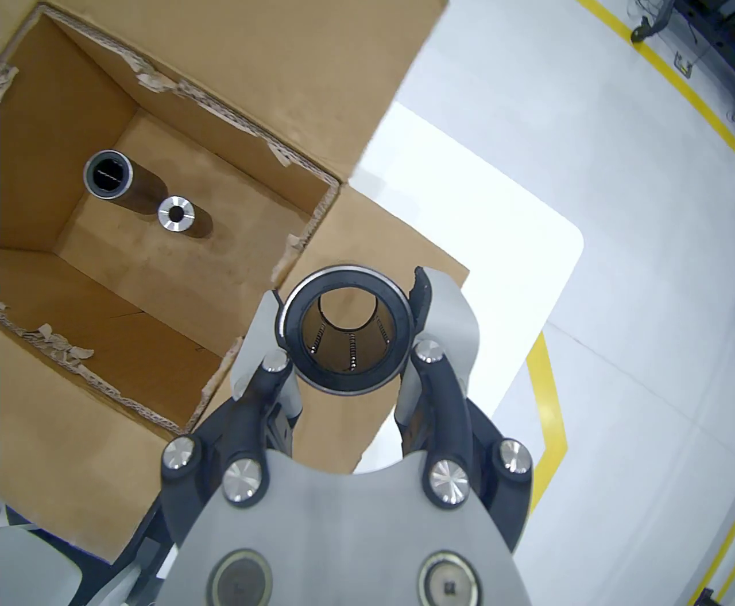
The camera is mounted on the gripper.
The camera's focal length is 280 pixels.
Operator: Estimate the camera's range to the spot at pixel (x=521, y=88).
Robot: 101.3 cm.
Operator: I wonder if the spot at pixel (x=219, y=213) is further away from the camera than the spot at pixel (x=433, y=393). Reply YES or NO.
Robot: YES.
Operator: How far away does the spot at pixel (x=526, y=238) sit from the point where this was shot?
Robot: 38.8 cm.
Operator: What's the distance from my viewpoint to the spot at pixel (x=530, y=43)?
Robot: 102.4 cm.
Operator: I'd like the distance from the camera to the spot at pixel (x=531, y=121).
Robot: 101.4 cm.
